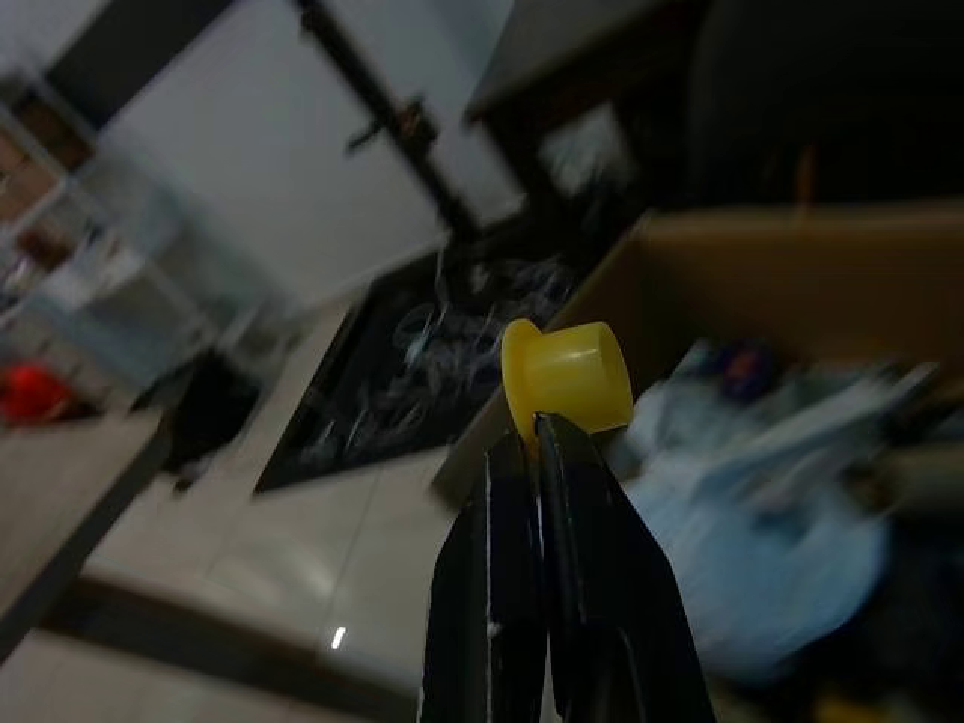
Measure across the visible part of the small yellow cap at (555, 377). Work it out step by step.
Actual span ≈ 2.5 cm
Edges: (505, 394), (623, 356)
Span in the image = √((623 - 505)² + (394 - 356)²) = 124 px
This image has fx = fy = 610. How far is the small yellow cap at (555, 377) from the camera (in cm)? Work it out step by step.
Depth = focal length · actual span / span in the image = 610 · 2.5 / 124 = 12.3 cm
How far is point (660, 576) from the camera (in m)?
0.076
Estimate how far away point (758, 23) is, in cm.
49.2
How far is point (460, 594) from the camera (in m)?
0.073
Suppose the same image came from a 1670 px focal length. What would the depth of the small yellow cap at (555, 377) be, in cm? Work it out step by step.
Depth = focal length · actual span / span in the image = 1670 · 2.5 / 124 = 33.7 cm
